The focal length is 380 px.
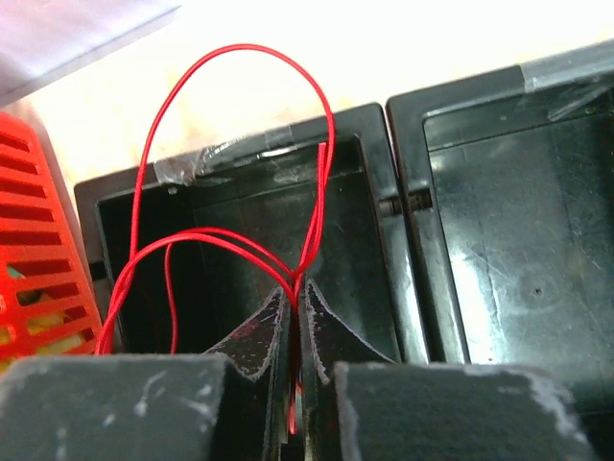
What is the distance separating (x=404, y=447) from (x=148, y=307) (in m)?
0.151

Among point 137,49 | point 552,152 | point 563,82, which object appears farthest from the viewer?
point 137,49

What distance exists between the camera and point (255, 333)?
3.52 inches

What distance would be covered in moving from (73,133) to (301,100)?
0.480 ft

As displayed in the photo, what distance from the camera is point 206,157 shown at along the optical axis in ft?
0.434

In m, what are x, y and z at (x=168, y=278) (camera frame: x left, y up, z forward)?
(0.065, -0.021, 0.176)

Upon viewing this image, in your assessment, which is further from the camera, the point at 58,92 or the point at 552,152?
the point at 58,92

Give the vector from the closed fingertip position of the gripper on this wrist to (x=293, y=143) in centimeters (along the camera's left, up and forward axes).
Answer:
(0.1, 5.0, -2.2)

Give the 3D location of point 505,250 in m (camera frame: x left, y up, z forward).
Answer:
(-0.099, -0.008, 0.187)

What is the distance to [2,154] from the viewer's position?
0.193 meters

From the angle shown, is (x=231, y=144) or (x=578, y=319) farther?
(x=578, y=319)

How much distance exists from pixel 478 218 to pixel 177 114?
177 millimetres

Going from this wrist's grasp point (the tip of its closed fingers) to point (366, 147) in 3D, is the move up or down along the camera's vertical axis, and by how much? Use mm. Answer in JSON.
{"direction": "up", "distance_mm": 48}

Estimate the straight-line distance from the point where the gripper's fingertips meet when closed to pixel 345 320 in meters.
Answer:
0.064

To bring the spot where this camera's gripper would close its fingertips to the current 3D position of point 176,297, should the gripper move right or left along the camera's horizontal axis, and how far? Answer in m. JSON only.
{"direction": "left", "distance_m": 0.059}

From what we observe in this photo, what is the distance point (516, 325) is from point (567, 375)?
34 millimetres

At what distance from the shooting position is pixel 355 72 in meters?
0.201

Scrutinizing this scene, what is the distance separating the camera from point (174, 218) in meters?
0.191

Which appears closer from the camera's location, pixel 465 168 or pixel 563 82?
pixel 563 82

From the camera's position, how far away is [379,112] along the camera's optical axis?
121 millimetres

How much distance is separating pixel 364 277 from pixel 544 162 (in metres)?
0.105

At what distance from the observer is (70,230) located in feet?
0.750

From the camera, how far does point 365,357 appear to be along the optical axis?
0.076 metres

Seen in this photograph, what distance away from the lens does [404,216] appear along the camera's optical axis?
12.1 centimetres

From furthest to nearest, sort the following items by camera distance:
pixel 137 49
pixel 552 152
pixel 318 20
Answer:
1. pixel 137 49
2. pixel 318 20
3. pixel 552 152

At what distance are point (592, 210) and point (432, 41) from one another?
4.53 inches

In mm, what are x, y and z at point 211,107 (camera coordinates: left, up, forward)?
(55, 73, 217)
